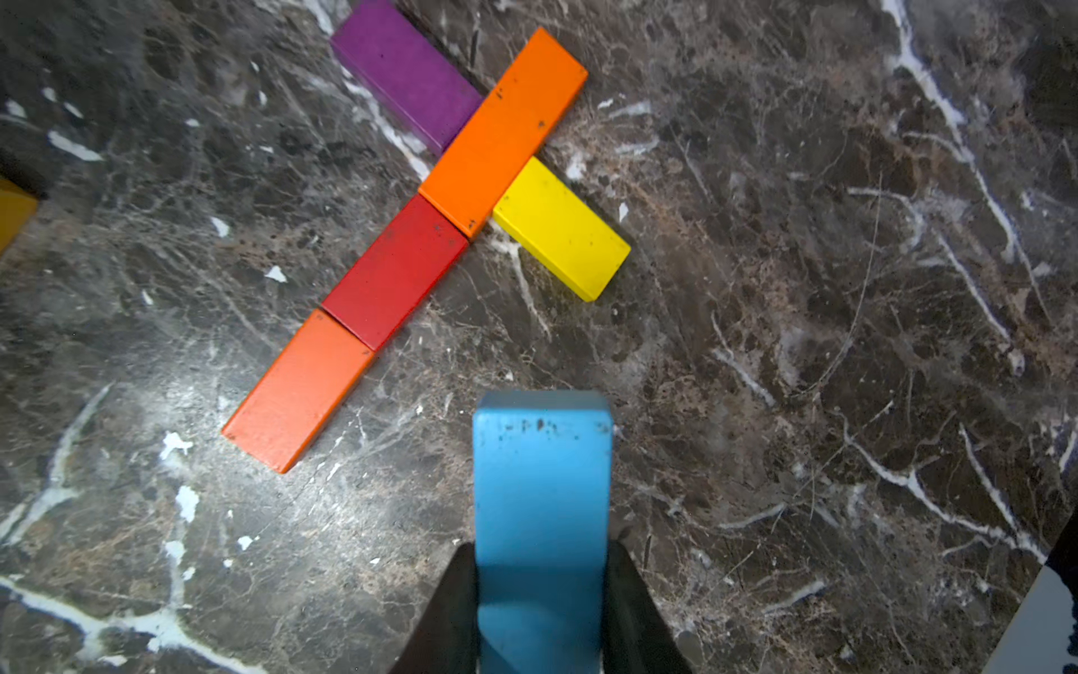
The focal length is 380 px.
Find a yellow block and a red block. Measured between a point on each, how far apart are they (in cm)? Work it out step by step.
Yellow block: pixel (560, 227), depth ≈ 17.1 cm
Red block: pixel (396, 271), depth ≈ 16.1 cm
Offset across the image ≈ 7.4 cm
Depth offset = 17.1 - 16.1 = 1.0 cm
Distance = √(offset across the image² + depth offset²) = √(7.4² + 1.0²) = 7.5 cm
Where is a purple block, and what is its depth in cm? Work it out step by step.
Pixel: (406, 71)
Opposite edges: (379, 99), (432, 44)
Apparent span = √((432 - 379)² + (99 - 44)²) = 76 px
Actual span ≈ 3.1 cm
Depth = focal length · actual span / apparent span = 380 · 3.1 / 76 = 15.5 cm
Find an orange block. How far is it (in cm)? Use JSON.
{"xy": [502, 128], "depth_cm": 16.6}
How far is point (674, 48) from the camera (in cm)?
19.2
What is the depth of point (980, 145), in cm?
22.7
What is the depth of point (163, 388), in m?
0.160
